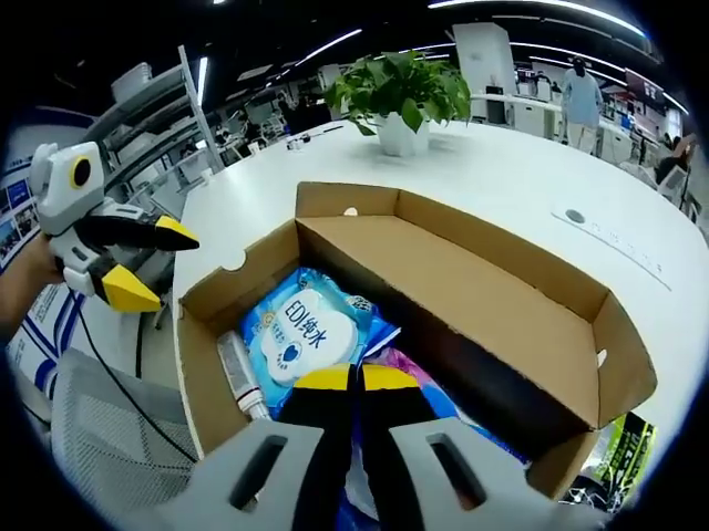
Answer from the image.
please estimate depth for the spot at (x=547, y=323)
Answer in a sentence. -> The camera is 12.4cm from the spot at (x=547, y=323).
What's the depth to the spot at (x=442, y=104)? Tell me briefly. -> Close to 42.4cm.
What is the Euclidean distance between the spot at (x=376, y=391) and the spot at (x=195, y=110)? Tell me briefly. -> Straight line: 224.1cm.
How far is the spot at (x=195, y=110) from me, looking through this camera? Answer in a sentence. -> I'd say 129.3cm.
Depth of the spot at (x=502, y=86) from the viewer? Answer in a sentence. -> The camera is 305.6cm from the spot at (x=502, y=86).
Compute the norm of the vector from the spot at (x=554, y=276) to the spot at (x=502, y=86). Tell me briefly. -> approx 542.1cm
How far is the spot at (x=358, y=181) from where the picture was taken? Answer in a sentence. -> The spot at (x=358, y=181) sits about 49.3cm away.
For this image, determine the depth of the spot at (x=376, y=391). Tell me briefly. -> 8.0cm or so.
